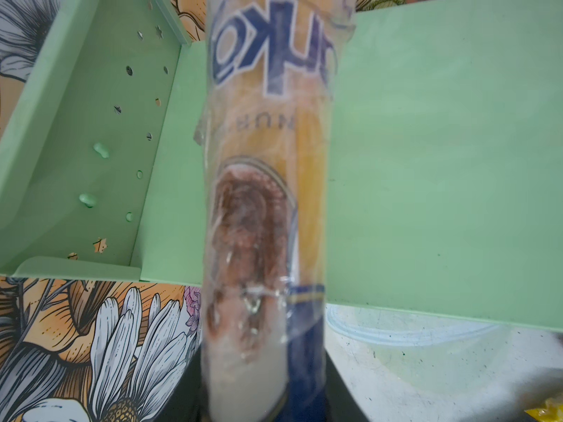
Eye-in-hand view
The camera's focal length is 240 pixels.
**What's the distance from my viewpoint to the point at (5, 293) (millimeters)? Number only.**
162

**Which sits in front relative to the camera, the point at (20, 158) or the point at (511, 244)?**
point at (20, 158)

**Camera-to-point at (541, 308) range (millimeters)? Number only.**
118

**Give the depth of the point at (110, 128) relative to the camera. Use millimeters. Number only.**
139

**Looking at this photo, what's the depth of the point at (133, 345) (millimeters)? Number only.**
288

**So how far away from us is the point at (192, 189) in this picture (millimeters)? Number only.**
166

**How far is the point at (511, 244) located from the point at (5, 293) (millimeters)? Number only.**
323

